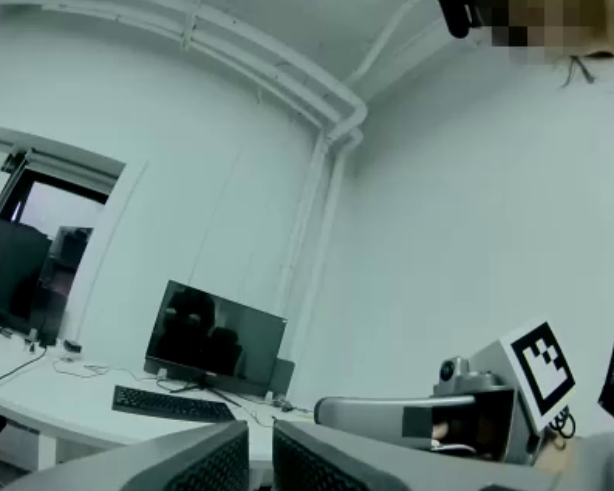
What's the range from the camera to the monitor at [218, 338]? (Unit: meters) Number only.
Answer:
0.949
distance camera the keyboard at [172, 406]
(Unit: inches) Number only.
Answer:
22.2
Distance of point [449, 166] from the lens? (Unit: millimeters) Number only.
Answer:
1324
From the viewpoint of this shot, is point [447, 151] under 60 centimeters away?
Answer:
No
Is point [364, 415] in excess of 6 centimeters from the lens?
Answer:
Yes
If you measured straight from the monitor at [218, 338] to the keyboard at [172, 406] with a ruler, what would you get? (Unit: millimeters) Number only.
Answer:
402
